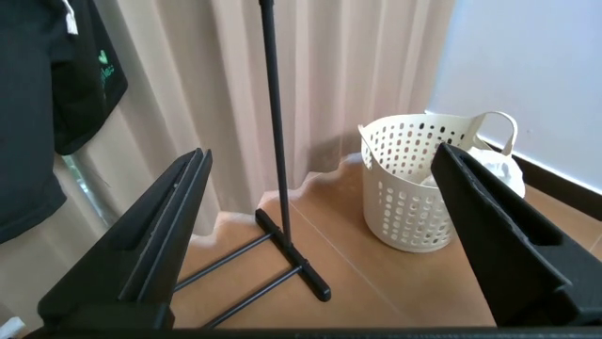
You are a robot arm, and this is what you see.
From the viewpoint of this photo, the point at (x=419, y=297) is 89.1 cm away.
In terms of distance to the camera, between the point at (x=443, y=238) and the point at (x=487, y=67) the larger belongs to the point at (x=487, y=67).
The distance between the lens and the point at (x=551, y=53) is 103.2 cm.
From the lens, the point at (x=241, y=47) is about 83.6 cm away.
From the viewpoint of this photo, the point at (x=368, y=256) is 100.4 cm away.
